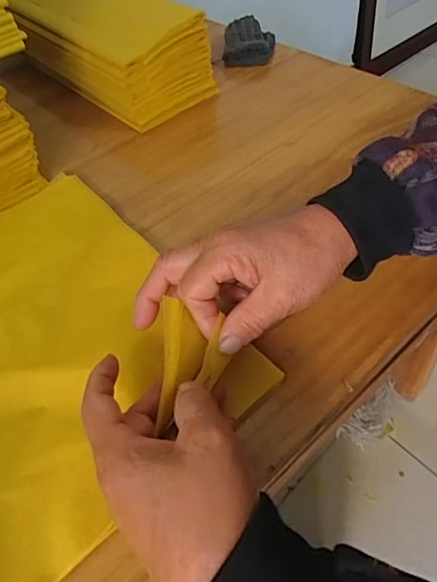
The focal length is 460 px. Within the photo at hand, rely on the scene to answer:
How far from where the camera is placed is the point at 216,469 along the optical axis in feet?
0.69

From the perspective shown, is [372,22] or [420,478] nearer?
[420,478]

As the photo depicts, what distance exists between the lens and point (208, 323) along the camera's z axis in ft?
0.95

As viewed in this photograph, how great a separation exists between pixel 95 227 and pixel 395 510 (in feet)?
1.92

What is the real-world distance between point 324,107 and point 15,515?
47.3 cm

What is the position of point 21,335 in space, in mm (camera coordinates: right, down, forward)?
(-142, 29, 335)

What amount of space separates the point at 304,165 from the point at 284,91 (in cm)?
14.7

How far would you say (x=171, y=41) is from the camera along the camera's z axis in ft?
1.51

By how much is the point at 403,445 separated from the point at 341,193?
573 mm

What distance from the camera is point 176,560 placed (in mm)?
198

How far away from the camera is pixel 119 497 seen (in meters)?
0.22

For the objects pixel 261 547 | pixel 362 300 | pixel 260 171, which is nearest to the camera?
pixel 261 547

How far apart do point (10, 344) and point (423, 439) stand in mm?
640

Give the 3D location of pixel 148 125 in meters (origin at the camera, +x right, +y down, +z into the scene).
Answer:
(-0.082, -0.194, 0.507)

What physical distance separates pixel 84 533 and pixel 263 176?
319 millimetres

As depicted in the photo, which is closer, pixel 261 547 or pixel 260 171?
pixel 261 547

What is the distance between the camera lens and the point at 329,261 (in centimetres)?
27.2

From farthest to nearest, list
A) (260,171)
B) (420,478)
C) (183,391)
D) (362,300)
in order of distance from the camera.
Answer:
(420,478)
(260,171)
(362,300)
(183,391)

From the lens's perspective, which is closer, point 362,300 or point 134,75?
point 362,300

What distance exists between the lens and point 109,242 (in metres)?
0.39

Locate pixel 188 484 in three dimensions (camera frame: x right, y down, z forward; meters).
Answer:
(-0.013, 0.079, 0.209)

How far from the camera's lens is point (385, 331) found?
33.0 centimetres

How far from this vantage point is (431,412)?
768 mm
